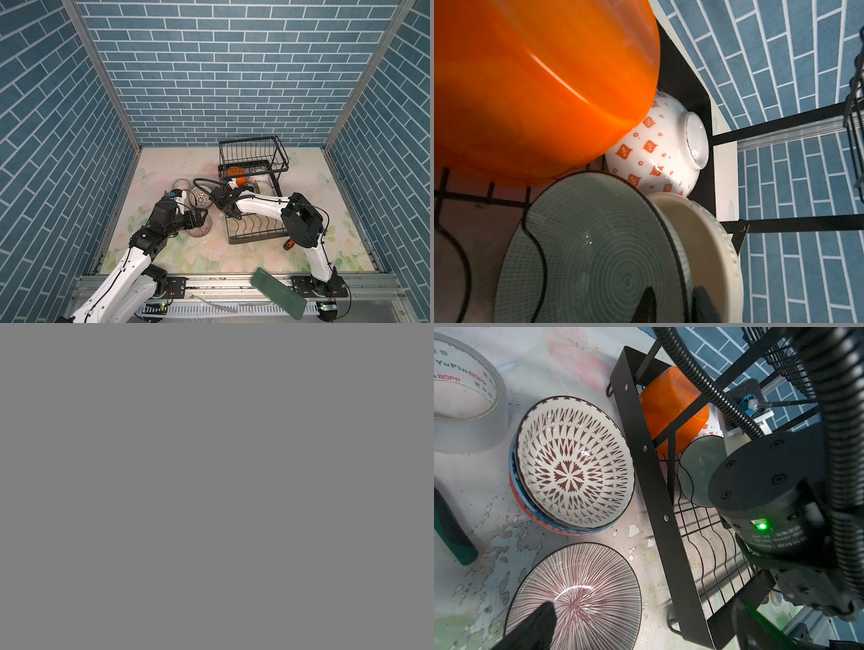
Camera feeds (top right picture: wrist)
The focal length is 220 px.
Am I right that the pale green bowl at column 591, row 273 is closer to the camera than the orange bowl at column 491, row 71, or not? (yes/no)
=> No.
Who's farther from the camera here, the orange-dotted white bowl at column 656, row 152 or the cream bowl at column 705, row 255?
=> The orange-dotted white bowl.
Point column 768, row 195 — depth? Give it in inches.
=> 23.2 in.
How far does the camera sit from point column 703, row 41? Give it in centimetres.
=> 43.8 cm.
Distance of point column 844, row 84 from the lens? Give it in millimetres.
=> 456 mm.
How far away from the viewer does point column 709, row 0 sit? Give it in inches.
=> 14.8 in.
